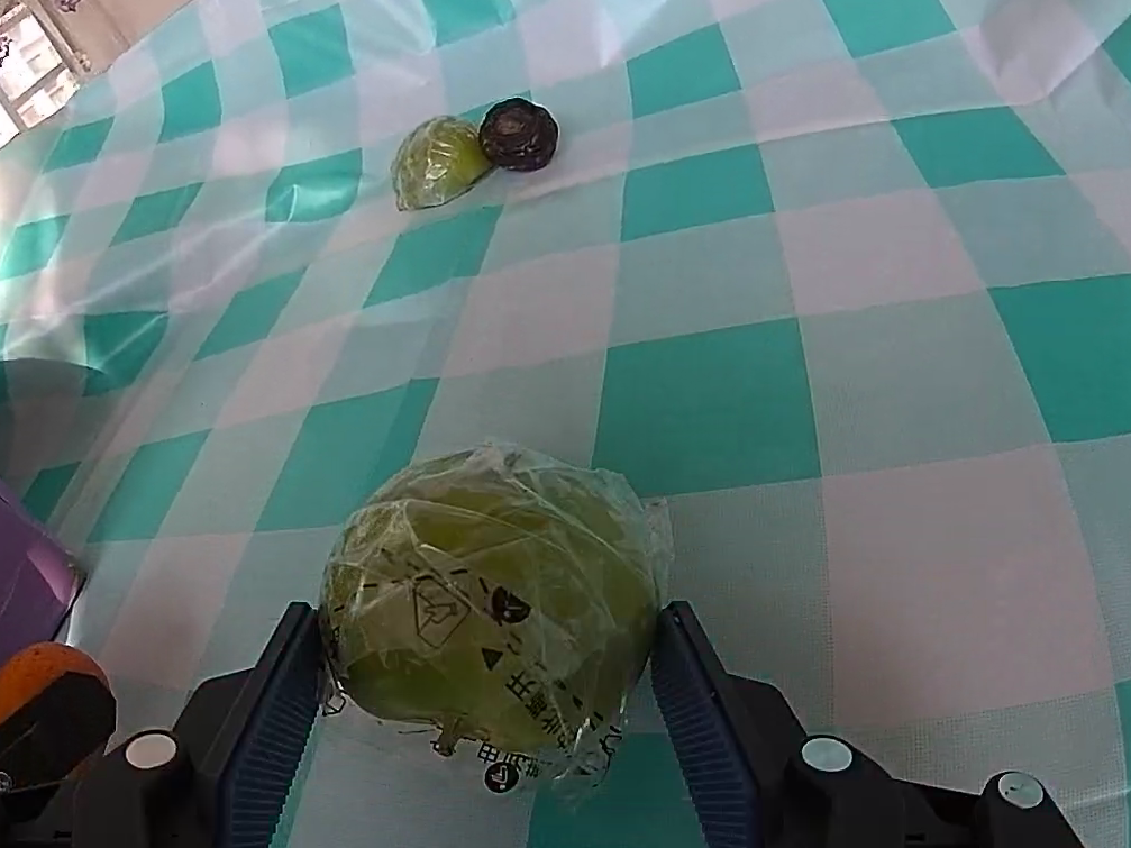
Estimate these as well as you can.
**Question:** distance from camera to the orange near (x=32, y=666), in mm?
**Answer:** 140 millimetres

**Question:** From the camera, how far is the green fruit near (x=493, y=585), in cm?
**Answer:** 10 centimetres

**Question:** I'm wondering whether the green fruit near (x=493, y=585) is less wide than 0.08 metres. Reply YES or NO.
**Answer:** YES

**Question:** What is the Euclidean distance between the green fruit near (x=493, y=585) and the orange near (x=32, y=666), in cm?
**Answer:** 13 centimetres

